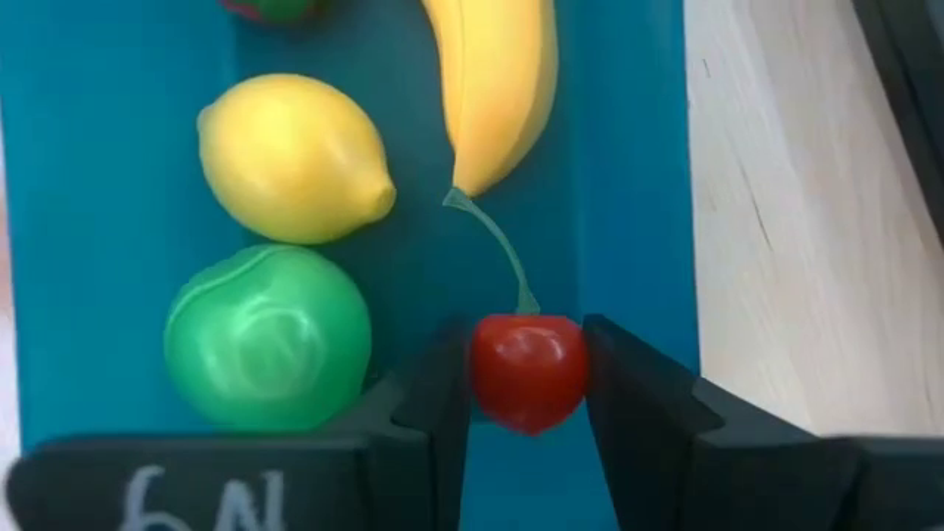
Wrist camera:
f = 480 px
<question>Tell me the width of the lemon seen at (295, 157) in the real world. No need to be exact.</question>
<answer>approximately 5 cm</answer>
<question>Checking: how far is the green ball seen at (269, 338) from the red cherry seen at (527, 368)? No need to be exact.</question>
<answer>approximately 6 cm</answer>
<question>What's the length of the vector from the lemon seen at (295, 157) to the banana seen at (494, 74)? No need to be exact.</question>
<answer>approximately 5 cm</answer>
